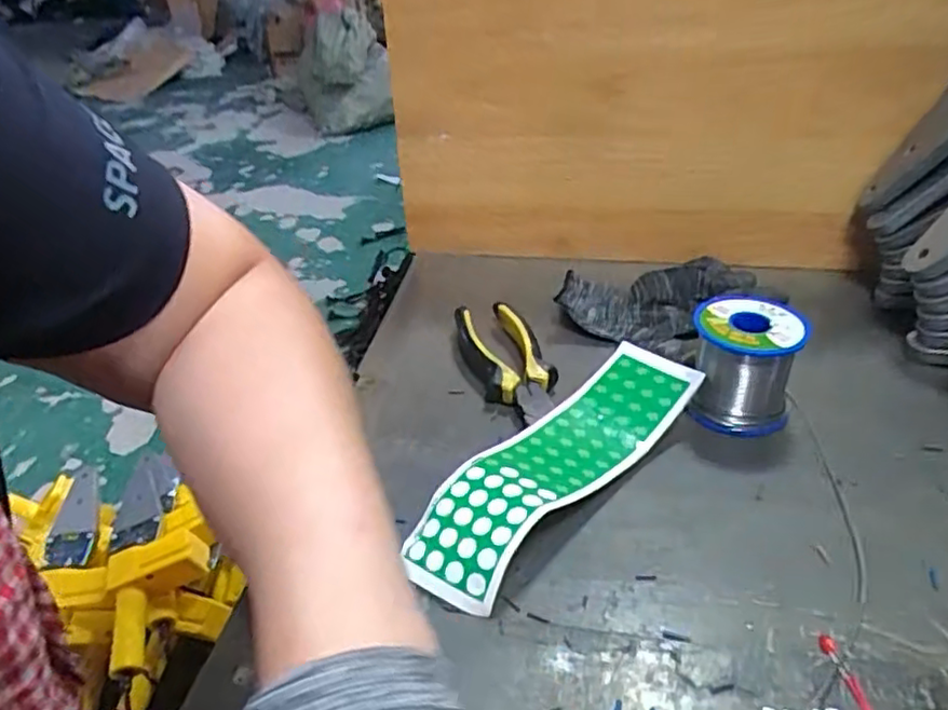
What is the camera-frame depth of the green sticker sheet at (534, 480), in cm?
39.3
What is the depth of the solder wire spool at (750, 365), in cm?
43.7
